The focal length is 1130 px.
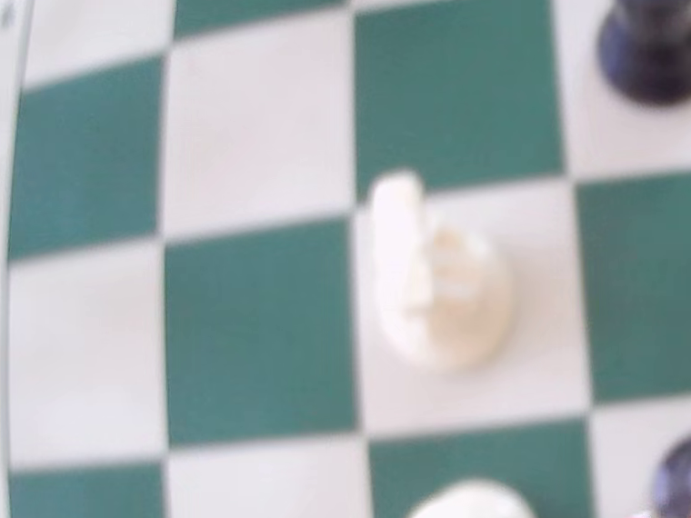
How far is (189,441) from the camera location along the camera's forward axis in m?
0.192

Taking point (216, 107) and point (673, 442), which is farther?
point (216, 107)

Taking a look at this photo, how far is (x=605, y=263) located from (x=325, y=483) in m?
0.059

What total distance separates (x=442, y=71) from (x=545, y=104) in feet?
0.065

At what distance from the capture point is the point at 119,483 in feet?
0.638

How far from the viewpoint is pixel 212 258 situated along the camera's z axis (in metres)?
0.200

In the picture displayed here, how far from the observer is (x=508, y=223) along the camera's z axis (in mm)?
185

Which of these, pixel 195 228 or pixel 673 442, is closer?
pixel 673 442

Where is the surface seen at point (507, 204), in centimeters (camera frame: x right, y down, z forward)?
(2.7, -0.9, 18.6)

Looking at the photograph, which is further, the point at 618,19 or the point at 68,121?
the point at 68,121

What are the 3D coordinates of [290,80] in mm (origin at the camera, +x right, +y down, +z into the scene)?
(-11, -33, 204)

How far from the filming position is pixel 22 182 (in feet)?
0.712

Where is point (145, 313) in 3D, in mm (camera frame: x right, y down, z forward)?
(-37, 10, 201)

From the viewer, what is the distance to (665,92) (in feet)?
0.581

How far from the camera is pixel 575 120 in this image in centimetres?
18.6

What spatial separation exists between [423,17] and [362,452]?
78 millimetres

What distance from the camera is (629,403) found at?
0.172m

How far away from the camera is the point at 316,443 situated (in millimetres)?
185

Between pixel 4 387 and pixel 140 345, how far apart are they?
0.033m

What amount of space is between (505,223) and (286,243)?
39mm
